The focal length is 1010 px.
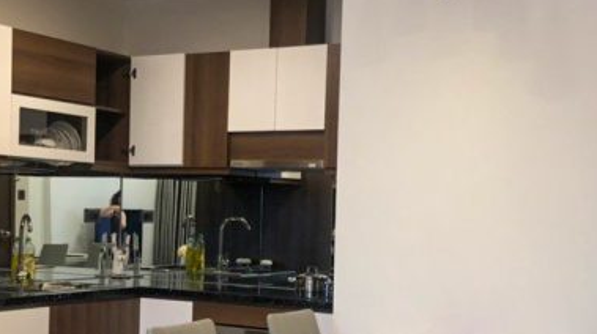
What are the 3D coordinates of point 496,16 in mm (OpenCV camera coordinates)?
(680, -516, 3611)

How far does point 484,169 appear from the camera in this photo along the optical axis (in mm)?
3610

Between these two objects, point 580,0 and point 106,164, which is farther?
point 106,164

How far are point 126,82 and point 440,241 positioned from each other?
2.87 m

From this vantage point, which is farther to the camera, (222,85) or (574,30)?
(222,85)

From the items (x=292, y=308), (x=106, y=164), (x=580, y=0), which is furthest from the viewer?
(x=106, y=164)

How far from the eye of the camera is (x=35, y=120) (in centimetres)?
514

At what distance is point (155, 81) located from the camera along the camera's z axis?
5.89m

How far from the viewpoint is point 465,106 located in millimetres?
3654

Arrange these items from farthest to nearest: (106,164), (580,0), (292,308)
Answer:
1. (106,164)
2. (292,308)
3. (580,0)

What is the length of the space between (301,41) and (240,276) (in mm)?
1420

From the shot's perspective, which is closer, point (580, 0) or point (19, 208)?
point (580, 0)

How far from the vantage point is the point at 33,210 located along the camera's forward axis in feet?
18.1

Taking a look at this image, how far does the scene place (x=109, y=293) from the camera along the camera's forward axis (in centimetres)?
528

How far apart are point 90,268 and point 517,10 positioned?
3300 mm

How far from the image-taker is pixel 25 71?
5.05 m

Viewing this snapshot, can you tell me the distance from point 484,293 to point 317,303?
4.71 ft

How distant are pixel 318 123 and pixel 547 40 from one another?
2.06 metres

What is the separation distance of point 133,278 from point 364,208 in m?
2.48

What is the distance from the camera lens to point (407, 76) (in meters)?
3.76

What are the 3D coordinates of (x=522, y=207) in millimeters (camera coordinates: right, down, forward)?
(760, 141, 3534)

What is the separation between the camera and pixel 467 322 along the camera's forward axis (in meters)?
3.60

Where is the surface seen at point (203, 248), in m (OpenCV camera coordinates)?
(-0.59, 0.50, 6.23)
